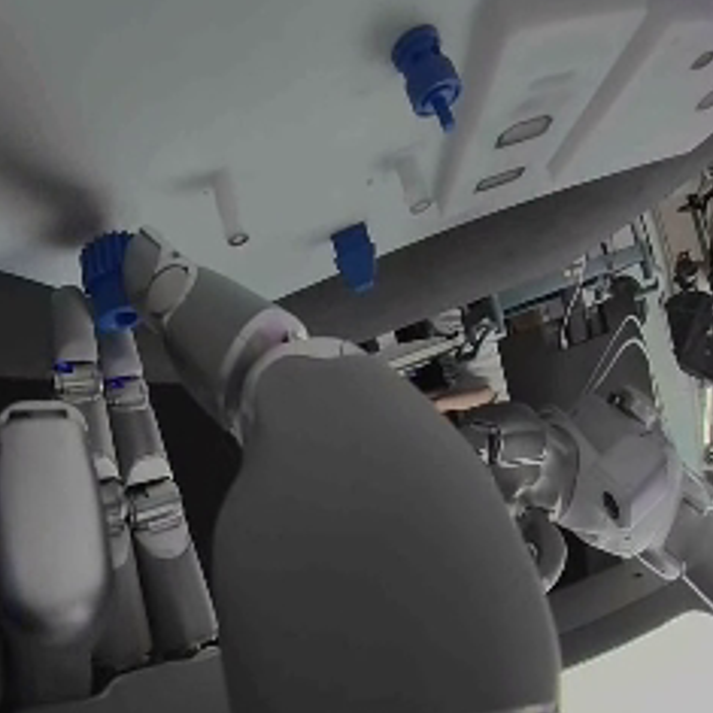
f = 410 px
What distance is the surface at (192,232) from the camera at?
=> 143mm
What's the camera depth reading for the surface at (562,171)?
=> 208mm
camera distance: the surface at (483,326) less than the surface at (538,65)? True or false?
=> false
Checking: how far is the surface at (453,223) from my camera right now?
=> 251mm
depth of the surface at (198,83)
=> 83mm
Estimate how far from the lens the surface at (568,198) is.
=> 306mm
